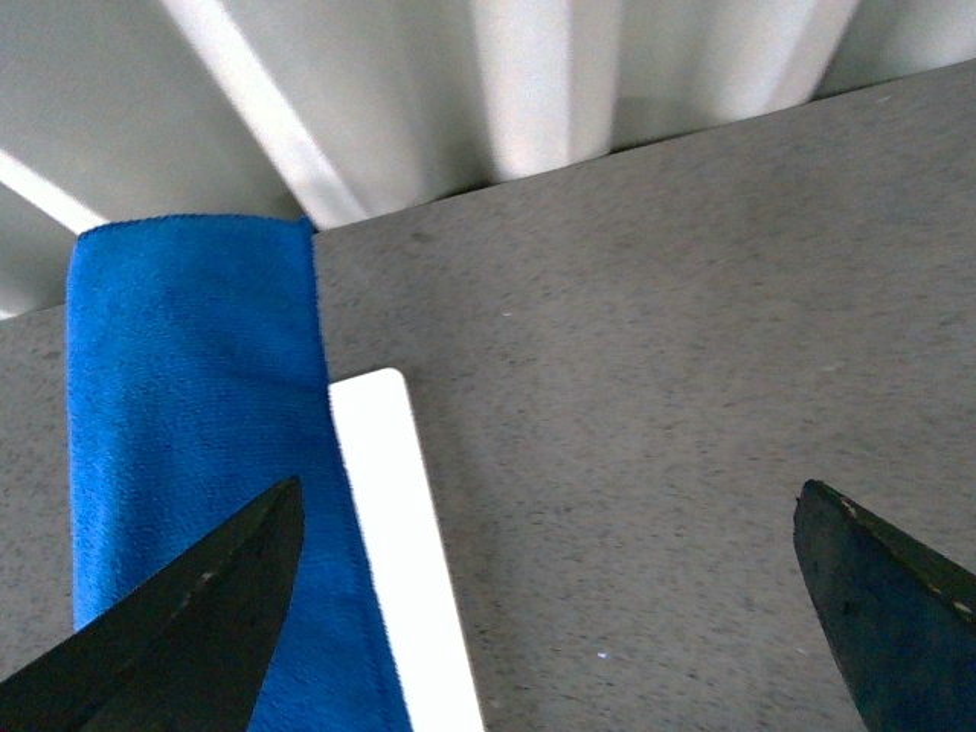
The horizontal offset in the image from the tool tip to the towel at [199, 374] is twelve centimetres to the left.
The forward distance from the fingertips along the gripper's pointing direction to the towel at [199, 374] is thirteen centimetres.
